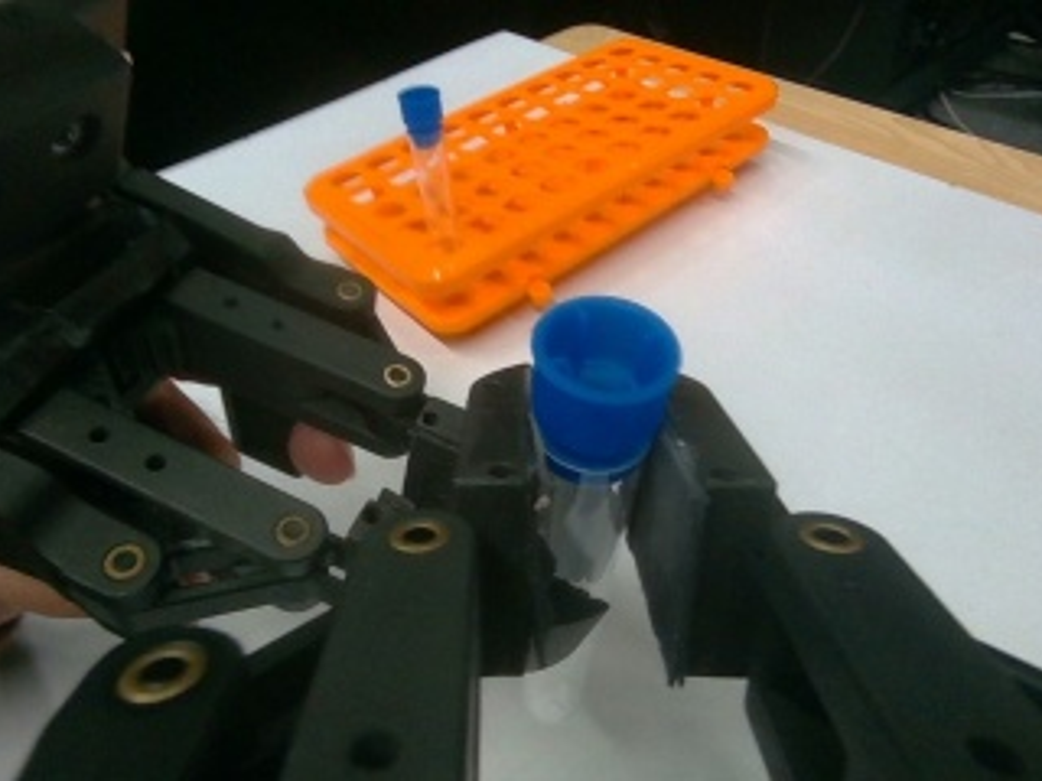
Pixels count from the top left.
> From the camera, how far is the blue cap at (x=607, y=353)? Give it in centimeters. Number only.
8.7
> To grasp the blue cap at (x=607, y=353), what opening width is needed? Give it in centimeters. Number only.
1.6
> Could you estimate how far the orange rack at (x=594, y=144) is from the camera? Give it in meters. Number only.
0.361
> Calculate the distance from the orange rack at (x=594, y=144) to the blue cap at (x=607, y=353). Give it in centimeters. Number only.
30.1
